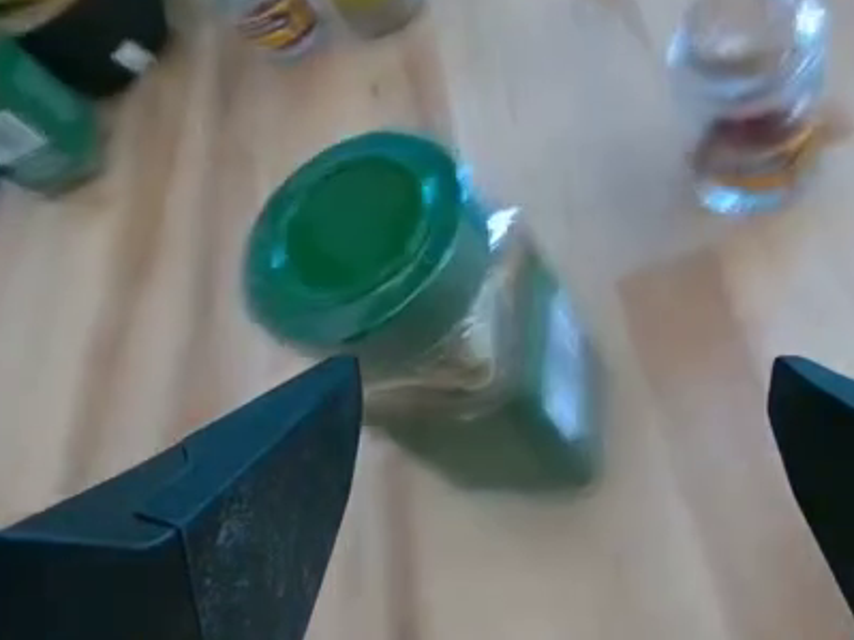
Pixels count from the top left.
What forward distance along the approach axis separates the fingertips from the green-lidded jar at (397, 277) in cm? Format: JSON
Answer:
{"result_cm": 0.9}
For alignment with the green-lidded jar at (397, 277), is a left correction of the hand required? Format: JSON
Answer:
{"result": true}
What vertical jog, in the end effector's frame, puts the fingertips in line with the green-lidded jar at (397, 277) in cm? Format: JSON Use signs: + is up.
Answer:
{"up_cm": 1.5}
